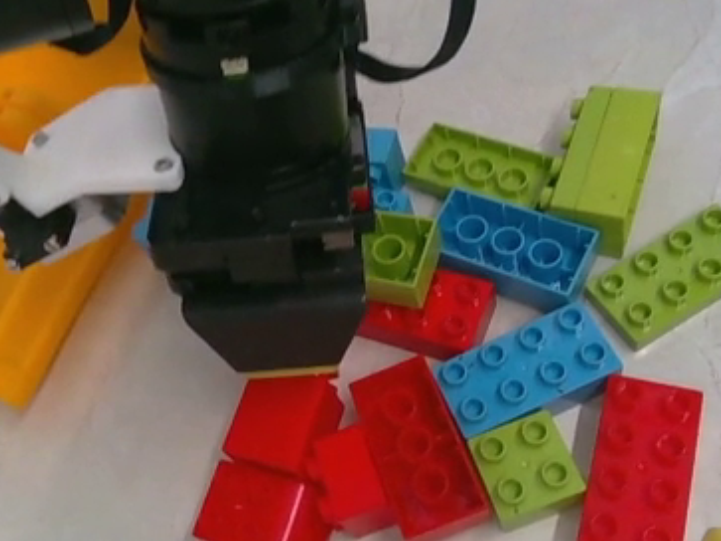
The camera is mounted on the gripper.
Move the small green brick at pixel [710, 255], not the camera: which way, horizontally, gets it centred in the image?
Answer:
left
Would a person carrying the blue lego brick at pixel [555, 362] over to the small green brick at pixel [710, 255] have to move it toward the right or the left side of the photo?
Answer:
right
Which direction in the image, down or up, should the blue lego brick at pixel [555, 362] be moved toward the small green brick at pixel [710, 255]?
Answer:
up
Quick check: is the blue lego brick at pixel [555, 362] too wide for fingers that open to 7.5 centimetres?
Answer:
No.
